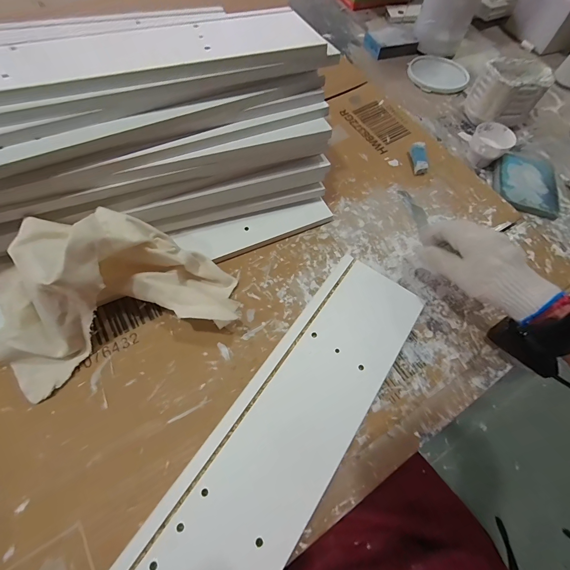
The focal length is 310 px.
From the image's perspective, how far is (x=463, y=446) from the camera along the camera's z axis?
3.658 feet

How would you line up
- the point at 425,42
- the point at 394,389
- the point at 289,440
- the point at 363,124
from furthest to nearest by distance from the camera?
the point at 425,42 > the point at 363,124 > the point at 394,389 > the point at 289,440

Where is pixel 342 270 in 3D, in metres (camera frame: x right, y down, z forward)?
(0.077, -0.020, 0.413)

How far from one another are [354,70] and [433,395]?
629 millimetres

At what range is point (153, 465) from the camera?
0.306 m

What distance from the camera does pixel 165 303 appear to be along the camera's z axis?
340 millimetres

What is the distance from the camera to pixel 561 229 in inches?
19.12

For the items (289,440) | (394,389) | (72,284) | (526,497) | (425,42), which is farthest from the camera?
(526,497)

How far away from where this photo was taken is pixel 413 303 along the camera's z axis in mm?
393

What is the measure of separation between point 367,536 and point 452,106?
2.411 feet

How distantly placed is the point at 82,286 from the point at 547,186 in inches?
26.97

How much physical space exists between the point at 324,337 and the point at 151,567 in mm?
260

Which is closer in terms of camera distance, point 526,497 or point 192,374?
point 192,374

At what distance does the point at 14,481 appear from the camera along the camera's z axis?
29.2cm

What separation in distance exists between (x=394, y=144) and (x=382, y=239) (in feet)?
0.660

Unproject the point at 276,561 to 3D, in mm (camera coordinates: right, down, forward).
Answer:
(-8, 242, 269)

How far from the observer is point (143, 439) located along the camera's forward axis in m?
0.315

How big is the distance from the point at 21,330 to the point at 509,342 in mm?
533

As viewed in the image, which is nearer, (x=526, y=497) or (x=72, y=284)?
(x=72, y=284)

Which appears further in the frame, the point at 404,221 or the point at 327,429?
the point at 404,221

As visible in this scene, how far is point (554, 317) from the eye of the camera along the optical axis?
29.5 centimetres

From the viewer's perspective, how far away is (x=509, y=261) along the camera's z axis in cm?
31.5

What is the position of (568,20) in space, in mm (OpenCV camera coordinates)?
(603, -563, 654)
